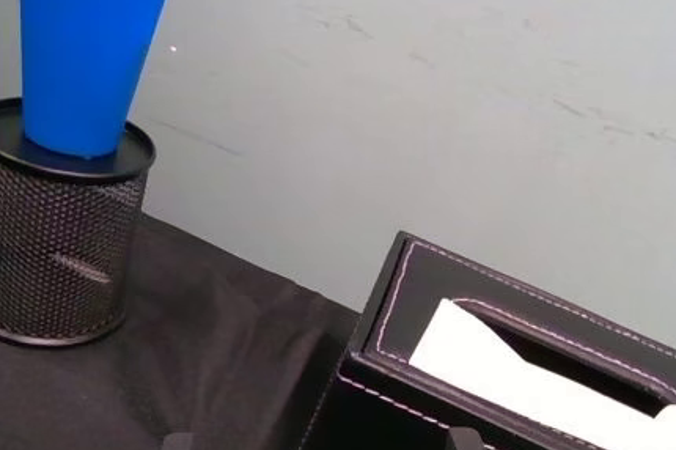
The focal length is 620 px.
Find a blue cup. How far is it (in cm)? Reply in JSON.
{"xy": [93, 2], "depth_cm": 23.9}
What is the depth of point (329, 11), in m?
0.641
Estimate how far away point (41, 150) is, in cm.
27.5
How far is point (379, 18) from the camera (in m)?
0.628
